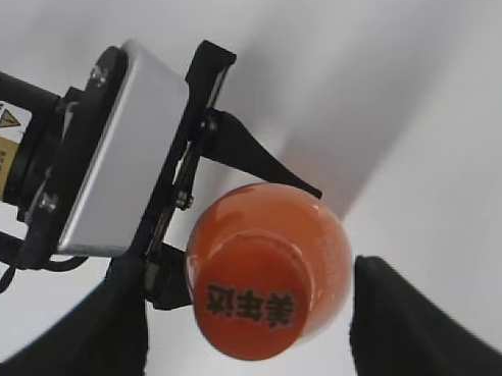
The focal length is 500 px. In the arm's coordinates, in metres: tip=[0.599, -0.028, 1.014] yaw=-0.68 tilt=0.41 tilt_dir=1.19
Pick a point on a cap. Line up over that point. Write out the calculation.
Cap: at (248, 301)
Where the gripper would land: (250, 299)
Offset right in the picture ≈ -0.001 m
Offset up in the picture ≈ 0.001 m
Picture right, in the arm's axes = (cos(yaw), sin(yaw)) = (cos(-0.68), sin(-0.68)) = (0.778, -0.629)
Picture up, in the arm's axes = (-sin(yaw), cos(yaw)) = (0.629, 0.778)
Move = offset right * picture right + offset up * picture up = -0.001 * (0.778, -0.629) + 0.001 * (0.629, 0.778) = (0.000, 0.001) m
New position = tip + move = (0.599, -0.028) + (0.000, 0.001) = (0.599, -0.027) m
Distance to move = sqrt(0.000^2 + 0.001^2) = 0.001 m
Lined up before the move (within 0.02 m)? 0.001 < 0.02, so yes
